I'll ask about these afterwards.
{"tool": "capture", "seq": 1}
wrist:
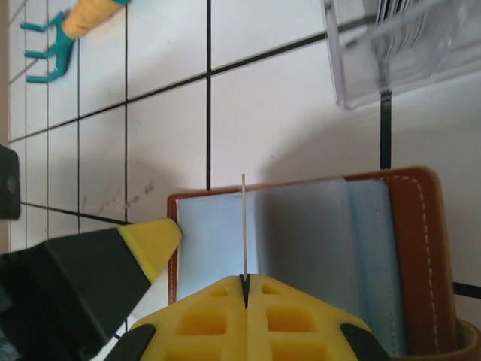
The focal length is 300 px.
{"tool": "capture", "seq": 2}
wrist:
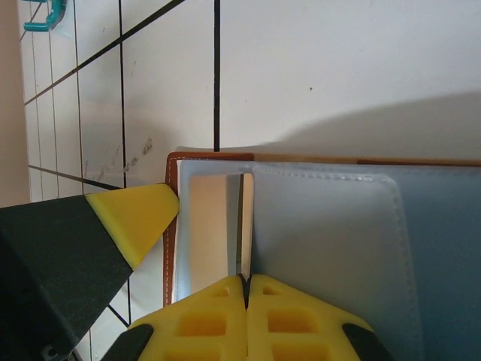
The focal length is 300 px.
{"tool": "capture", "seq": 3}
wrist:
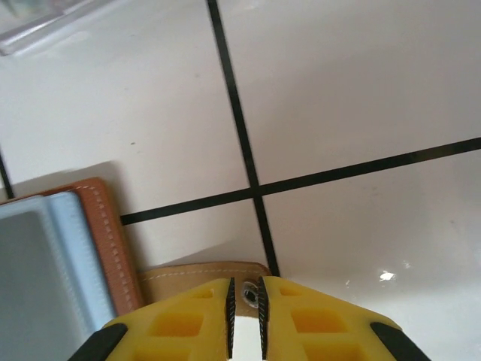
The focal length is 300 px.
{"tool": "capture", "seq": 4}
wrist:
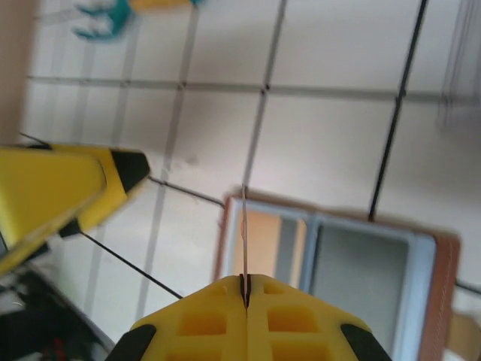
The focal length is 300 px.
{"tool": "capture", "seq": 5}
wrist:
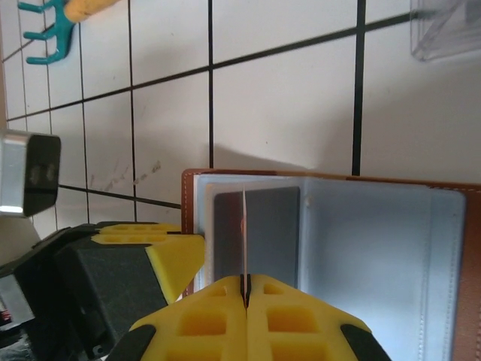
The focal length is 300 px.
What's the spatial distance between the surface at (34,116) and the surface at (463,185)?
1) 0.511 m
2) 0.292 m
1
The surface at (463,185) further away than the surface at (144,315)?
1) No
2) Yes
1
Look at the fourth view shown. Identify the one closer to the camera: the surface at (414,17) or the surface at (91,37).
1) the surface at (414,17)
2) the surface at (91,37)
1
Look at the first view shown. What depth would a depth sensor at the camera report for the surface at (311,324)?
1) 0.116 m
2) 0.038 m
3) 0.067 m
3
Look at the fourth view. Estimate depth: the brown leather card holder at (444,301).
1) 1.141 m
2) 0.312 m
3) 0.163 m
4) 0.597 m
3
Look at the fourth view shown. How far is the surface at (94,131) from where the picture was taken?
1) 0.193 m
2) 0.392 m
2
